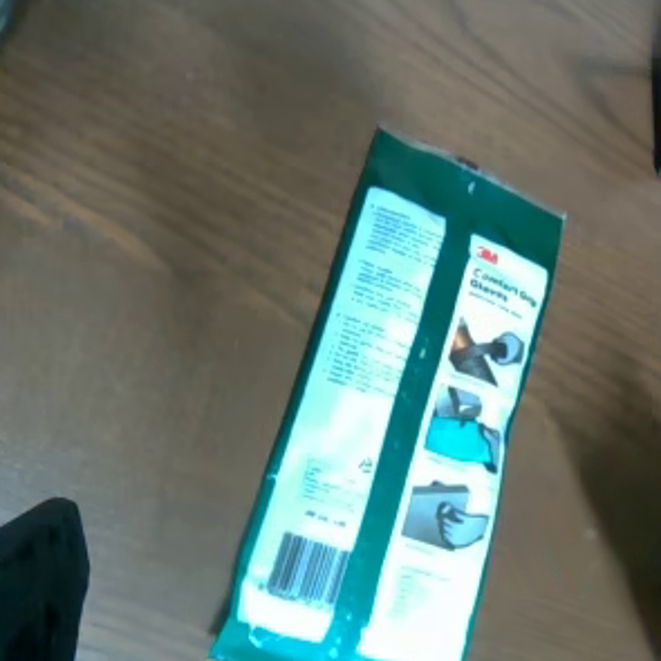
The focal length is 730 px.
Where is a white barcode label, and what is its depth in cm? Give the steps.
Pixel: (308, 572)
Edges: (275, 562), (340, 582)
Apparent size = √((340 - 275)² + (582 - 562)²) = 68 px
Physical size ≈ 3.4 cm
Depth = focal length × physical size / apparent size = 730 × 3.4 / 68 = 36.5 cm
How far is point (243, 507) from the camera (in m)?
0.372
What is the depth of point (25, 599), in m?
0.081
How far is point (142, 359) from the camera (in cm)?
36.8
